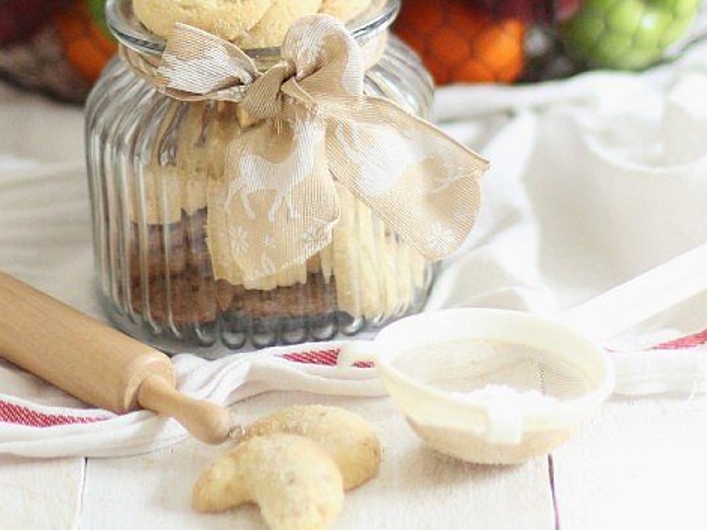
What's the range from the camera to the surface at <246, 326>?
around 85.4 cm

How far is it from the glass jar seen at <188, 188> over to the white sieve seen at <527, 361>?
around 12.8 cm

what is distance between the burlap ribbon bow seen at <320, 147> and the wooden rolling pin seen at <36, 332>
around 12.1 cm

Estimate depth: the white sieve.
around 83.0 cm

What is the depth value of the surface at <536, 201>?
around 96.2 cm

How far away from the viewer does the glass jar seen at <188, 188> sit?
around 83.9 cm

Say the depth of the wooden rolling pin.
around 84.7 cm

Estimate the camera's range to the surface at <374, 185>.
around 82.1 cm

